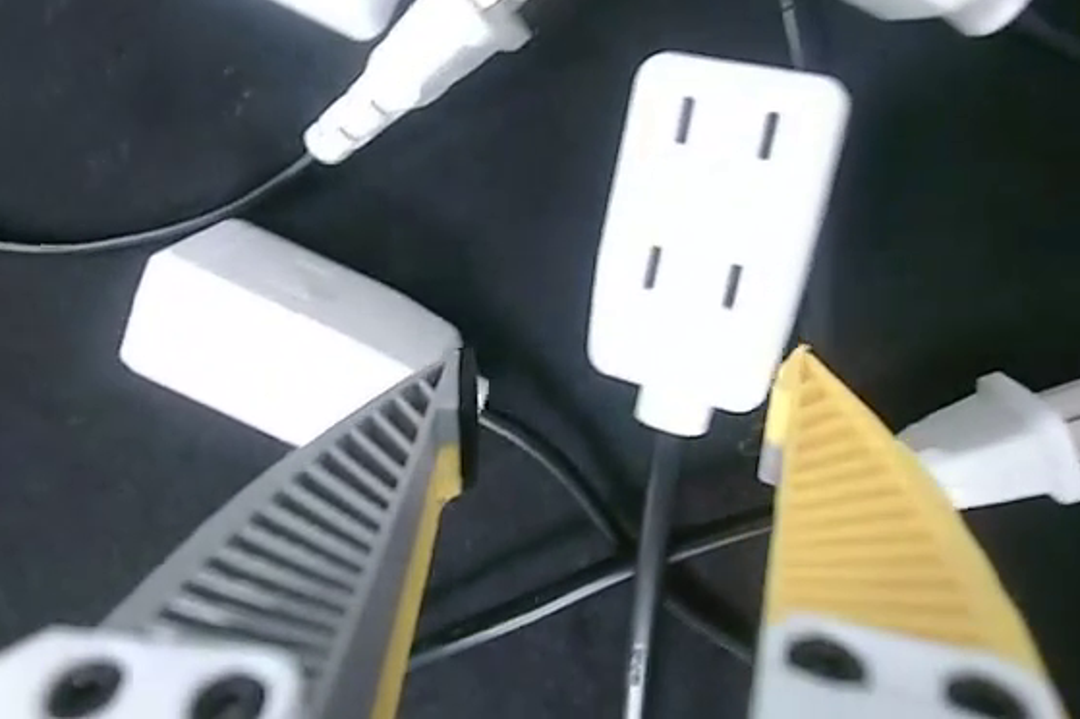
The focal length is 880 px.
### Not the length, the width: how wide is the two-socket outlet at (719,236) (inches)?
approx. 1 inch

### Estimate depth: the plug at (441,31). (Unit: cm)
approx. 13 centimeters

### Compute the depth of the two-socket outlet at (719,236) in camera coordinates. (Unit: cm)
approx. 13 centimeters

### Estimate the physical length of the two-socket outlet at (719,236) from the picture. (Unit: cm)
approx. 6 centimeters

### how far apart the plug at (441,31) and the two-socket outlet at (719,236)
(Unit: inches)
approx. 2 inches

